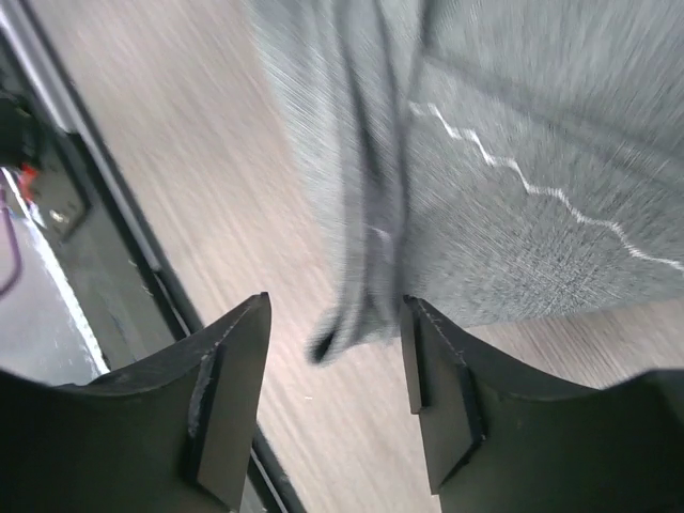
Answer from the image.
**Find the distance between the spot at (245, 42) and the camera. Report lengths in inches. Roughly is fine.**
about 10 in

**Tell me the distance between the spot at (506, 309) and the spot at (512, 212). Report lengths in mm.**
about 46 mm

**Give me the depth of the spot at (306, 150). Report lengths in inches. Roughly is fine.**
about 9 in

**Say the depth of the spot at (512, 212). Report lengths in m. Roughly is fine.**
about 0.19 m

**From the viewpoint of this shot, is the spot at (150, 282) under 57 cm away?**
yes

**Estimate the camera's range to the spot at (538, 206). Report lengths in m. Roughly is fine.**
about 0.18 m

